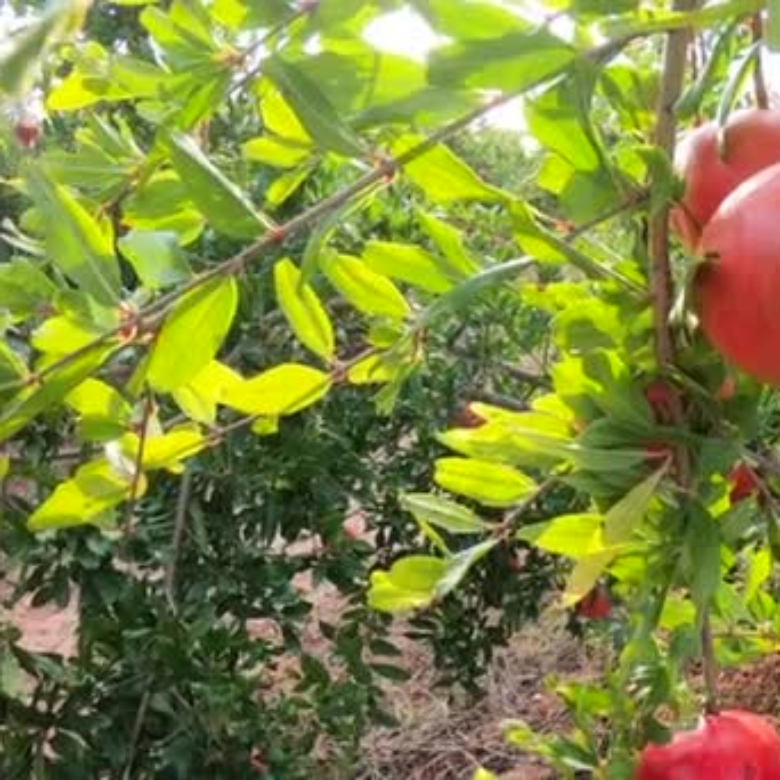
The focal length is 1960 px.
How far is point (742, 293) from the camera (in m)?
0.700
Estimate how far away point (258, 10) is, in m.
0.704
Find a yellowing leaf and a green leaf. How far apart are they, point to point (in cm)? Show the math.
Yellowing leaf: pixel (192, 334), depth ~ 73.9 cm
Green leaf: pixel (76, 238), depth ~ 73.3 cm
Offset across the image ~ 5.5 cm
Depth offset = 73.9 - 73.3 = 0.6 cm
Distance = sqrt(offset across the image**2 + depth offset**2) = sqrt(5.5**2 + 0.6**2) = 5.5 cm
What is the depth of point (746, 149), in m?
0.767
